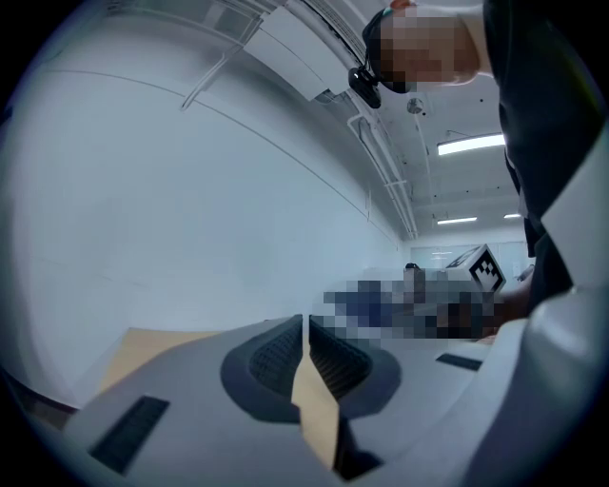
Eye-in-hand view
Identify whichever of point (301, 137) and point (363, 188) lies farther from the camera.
point (363, 188)
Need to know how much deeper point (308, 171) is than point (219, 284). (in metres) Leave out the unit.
0.58
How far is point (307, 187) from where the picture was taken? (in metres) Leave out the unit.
1.29
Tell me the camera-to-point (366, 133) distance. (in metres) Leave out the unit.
1.41
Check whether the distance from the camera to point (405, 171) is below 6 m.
yes
